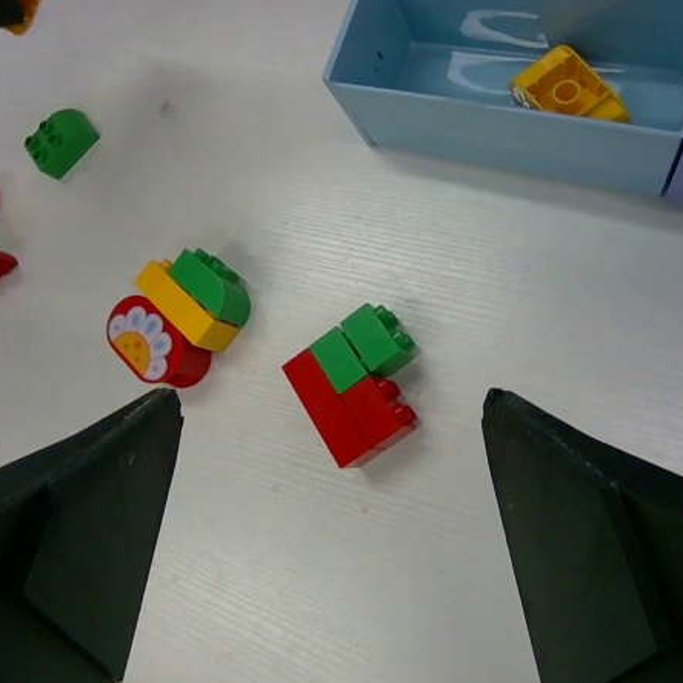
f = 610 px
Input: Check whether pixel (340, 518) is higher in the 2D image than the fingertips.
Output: No.
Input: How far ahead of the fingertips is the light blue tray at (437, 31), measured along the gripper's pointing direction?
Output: 11 inches from the fingertips.
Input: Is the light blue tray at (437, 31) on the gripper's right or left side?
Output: Right.
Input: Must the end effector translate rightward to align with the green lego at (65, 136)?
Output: No.
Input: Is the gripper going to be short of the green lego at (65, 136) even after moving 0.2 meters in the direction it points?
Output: Yes.
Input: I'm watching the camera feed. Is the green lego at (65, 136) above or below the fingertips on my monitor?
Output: The green lego at (65, 136) appears above the fingertips in the picture.
